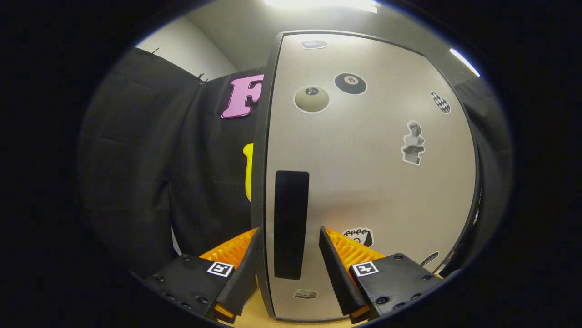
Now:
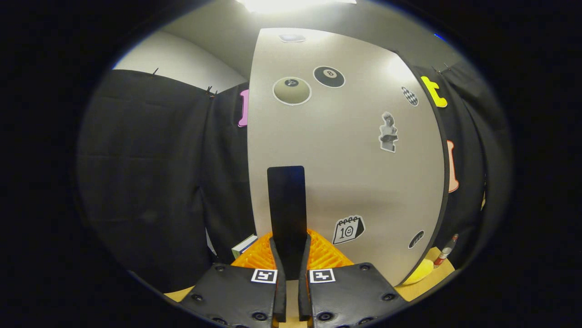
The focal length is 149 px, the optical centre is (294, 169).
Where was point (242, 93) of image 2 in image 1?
[232, 82]
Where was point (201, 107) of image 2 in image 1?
[187, 93]
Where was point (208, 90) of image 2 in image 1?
[199, 77]
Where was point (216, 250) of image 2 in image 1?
[182, 254]
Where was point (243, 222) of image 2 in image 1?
[212, 226]
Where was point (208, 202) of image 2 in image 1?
[176, 199]
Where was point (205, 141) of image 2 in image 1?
[182, 130]
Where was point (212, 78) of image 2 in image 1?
[207, 67]
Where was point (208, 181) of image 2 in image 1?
[178, 176]
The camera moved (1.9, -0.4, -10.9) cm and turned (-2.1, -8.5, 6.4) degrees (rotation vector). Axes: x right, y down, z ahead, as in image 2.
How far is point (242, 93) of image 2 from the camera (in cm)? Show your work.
Match in image 1: (232, 82)
Lens distortion: too large to triangulate
Depth by eye ≈ 87.1 cm
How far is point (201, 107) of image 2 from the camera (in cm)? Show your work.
Match in image 1: (187, 93)
Lens distortion: too large to triangulate
Depth by eye ≈ 93.2 cm
